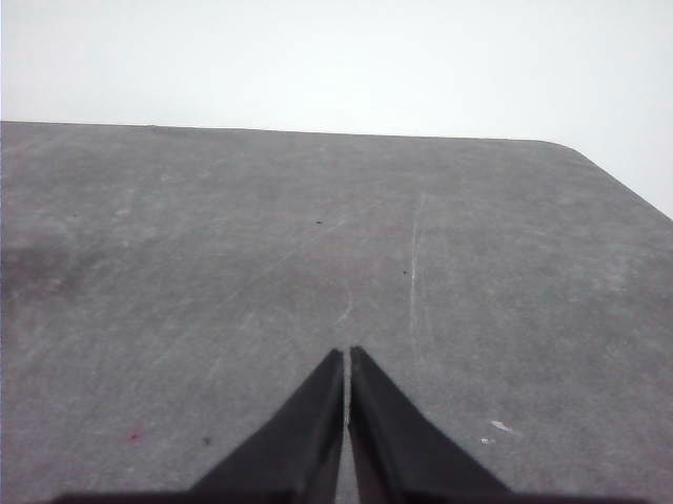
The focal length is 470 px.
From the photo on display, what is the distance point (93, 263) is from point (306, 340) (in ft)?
0.624

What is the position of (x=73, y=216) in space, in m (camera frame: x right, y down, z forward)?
(-0.250, -0.031, 0.439)

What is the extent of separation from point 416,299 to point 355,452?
258mm

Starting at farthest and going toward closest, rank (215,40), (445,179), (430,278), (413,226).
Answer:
(215,40) > (445,179) > (413,226) > (430,278)

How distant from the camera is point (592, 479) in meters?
0.238

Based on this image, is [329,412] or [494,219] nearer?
[329,412]

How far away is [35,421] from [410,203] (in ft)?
1.231

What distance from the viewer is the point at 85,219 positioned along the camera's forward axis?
435 millimetres

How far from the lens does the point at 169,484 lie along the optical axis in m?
0.222

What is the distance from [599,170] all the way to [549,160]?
0.064 m

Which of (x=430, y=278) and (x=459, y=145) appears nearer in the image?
(x=430, y=278)

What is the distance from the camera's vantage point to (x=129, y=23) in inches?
24.43

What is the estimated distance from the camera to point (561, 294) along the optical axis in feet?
1.235

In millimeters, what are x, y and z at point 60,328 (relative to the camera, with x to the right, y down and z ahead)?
(-185, 50, 309)

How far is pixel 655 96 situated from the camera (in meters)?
0.676

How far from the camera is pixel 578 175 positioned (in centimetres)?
61.1

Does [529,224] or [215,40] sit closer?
[529,224]

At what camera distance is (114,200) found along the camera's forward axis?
1.558ft

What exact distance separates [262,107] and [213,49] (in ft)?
0.312

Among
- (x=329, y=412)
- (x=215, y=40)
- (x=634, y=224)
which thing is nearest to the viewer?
(x=329, y=412)

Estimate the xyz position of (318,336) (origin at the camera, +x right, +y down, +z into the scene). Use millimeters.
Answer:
(-18, 57, 316)

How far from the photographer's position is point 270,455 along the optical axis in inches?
2.96

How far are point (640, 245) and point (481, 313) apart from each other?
8.60 inches
